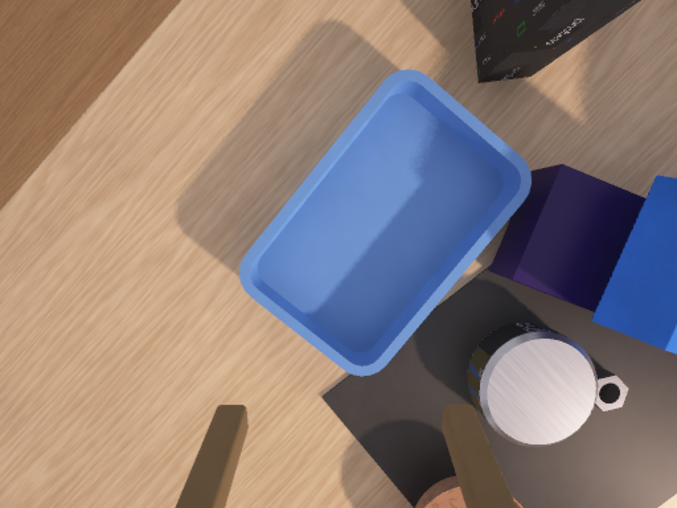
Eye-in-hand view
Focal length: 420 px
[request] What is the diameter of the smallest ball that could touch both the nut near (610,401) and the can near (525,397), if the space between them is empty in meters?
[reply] 0.008
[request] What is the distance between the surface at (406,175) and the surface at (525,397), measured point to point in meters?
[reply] 0.178
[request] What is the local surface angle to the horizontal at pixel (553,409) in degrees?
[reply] 0
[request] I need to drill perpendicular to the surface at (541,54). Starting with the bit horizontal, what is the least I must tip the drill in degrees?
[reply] 0
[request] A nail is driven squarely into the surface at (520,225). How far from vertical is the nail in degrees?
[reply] 90
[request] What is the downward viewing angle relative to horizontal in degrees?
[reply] 85
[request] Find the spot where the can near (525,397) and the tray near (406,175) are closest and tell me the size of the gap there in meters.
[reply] 0.055
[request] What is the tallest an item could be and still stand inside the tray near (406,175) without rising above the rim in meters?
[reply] 0.029
